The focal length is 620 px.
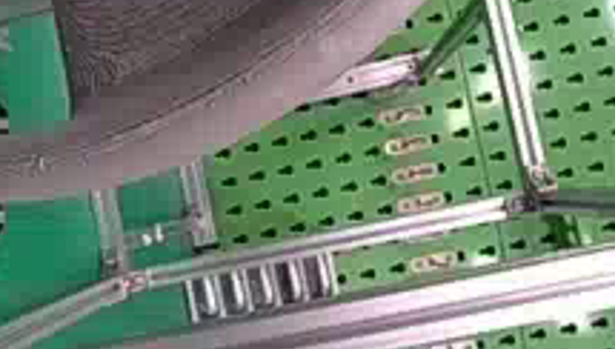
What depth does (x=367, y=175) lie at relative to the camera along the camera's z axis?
1.061 meters

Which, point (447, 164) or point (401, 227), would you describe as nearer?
point (401, 227)

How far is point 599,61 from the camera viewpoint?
1.063m

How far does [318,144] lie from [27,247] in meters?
0.659

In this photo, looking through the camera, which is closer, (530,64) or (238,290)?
(238,290)

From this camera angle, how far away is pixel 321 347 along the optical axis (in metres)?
0.226

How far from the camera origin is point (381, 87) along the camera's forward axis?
3.399 ft

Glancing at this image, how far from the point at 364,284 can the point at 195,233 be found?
0.296 m

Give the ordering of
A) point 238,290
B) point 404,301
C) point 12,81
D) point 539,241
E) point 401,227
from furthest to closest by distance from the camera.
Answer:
1. point 539,241
2. point 238,290
3. point 401,227
4. point 12,81
5. point 404,301

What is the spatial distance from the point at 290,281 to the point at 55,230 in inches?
17.70

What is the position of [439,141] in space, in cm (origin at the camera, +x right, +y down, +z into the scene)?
(21.7, -5.6, 106.2)

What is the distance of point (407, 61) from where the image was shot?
102.9cm

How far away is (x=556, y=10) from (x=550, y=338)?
1.793ft

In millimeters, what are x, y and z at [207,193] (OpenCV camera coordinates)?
(-173, 31, 1048)

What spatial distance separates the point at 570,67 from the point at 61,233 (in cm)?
87.4

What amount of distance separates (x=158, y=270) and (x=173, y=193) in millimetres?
364

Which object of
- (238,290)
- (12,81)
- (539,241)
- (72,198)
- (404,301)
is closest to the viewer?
(404,301)

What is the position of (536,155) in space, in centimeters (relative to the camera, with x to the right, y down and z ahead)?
(21.3, -1.8, 60.2)

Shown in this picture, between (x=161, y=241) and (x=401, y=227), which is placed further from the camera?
(x=161, y=241)

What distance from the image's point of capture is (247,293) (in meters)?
0.905

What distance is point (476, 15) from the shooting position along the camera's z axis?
0.682 m

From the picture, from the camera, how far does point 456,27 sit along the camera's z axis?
0.734 metres

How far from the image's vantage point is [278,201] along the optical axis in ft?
3.480
